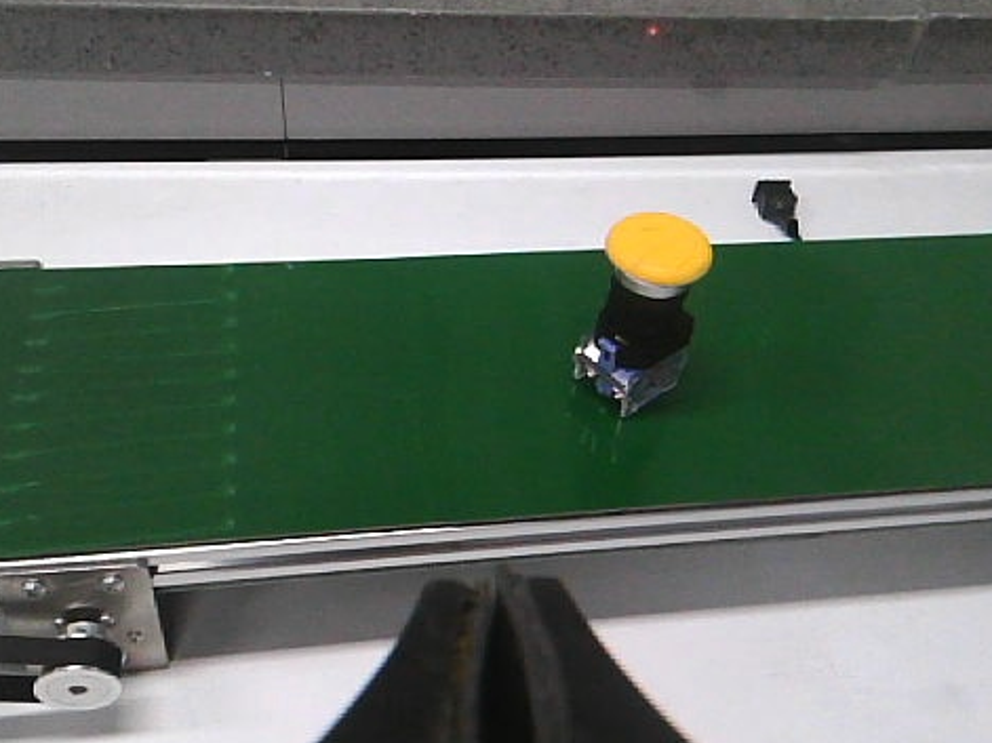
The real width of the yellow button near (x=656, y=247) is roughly 4 centimetres.
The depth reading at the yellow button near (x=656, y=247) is 36 centimetres.
